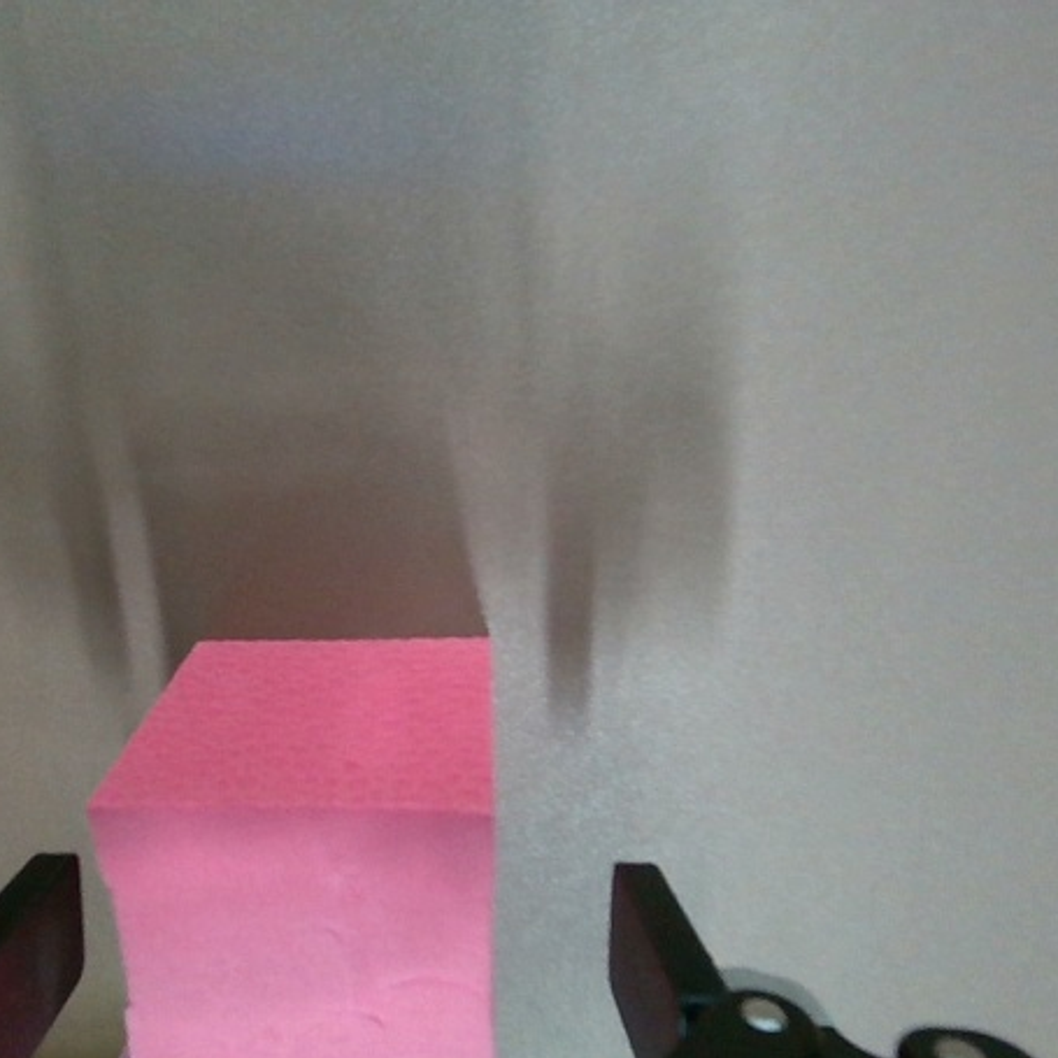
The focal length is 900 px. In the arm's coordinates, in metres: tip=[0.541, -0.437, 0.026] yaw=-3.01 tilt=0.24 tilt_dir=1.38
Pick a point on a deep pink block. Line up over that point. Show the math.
Deep pink block: at (291, 815)
Spot straight below the gripper: (348, 908)
Gap right in the picture ≈ -0.003 m
Gap up in the picture ≈ 0.038 m
Picture right, in the arm's axes = (cos(yaw), sin(yaw)) = (cos(-3.01), sin(-3.01)) = (-0.991, -0.131)
Picture up, in the arm's axes = (-sin(yaw), cos(yaw)) = (0.131, -0.991)
Move = gap right * picture right + gap up * picture up = -0.003 * (-0.991, -0.131) + 0.038 * (0.131, -0.991) = (0.008, -0.037) m
Target = tip + move = (0.541, -0.437) + (0.008, -0.037) = (0.549, -0.474) m
Distance to move = sqrt(0.008^2 + (-0.037)^2) = 0.038 m
Lined up before the move (within 0.02 m)? 0.038 >= 0.02, so no
